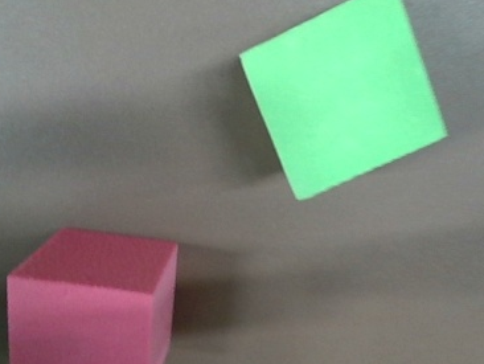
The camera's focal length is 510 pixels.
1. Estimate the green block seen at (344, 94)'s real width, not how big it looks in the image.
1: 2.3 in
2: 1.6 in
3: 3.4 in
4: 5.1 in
1
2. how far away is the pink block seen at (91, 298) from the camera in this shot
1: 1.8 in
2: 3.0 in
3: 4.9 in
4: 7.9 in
4
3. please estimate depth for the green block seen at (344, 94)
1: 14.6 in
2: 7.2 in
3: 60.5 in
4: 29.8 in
2
